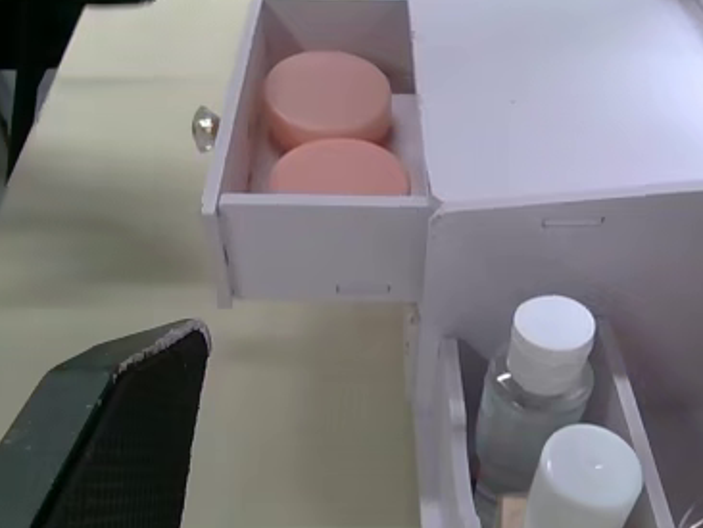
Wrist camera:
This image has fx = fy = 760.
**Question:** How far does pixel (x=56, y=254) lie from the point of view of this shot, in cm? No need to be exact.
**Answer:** 40

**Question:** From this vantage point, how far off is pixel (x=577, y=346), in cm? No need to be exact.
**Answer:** 22

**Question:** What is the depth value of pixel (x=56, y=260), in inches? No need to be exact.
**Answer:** 16

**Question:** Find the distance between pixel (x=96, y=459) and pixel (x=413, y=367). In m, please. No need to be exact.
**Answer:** 0.25

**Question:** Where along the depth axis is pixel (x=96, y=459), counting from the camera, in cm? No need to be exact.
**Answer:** 7

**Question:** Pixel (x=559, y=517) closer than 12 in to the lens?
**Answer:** yes

